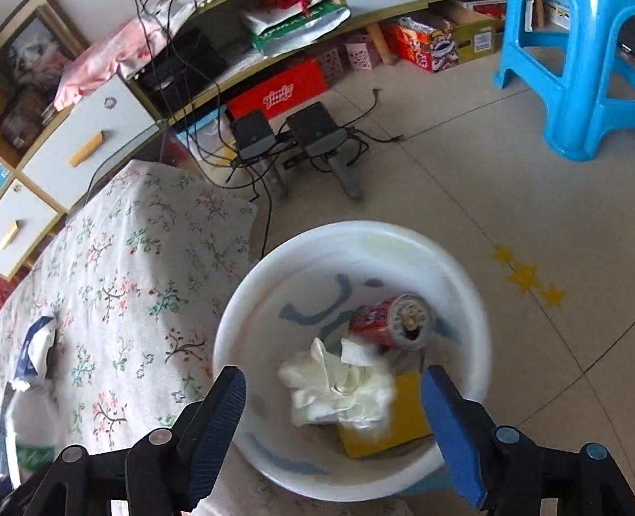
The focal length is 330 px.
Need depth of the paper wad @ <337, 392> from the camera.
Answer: roughly 23.5 centimetres
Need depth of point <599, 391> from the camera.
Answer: roughly 33.4 centimetres
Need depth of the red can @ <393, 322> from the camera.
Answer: roughly 26.4 centimetres
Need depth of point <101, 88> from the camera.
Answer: roughly 56.0 centimetres
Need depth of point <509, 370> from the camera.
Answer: roughly 40.9 centimetres
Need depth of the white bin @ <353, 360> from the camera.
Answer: roughly 24.9 centimetres
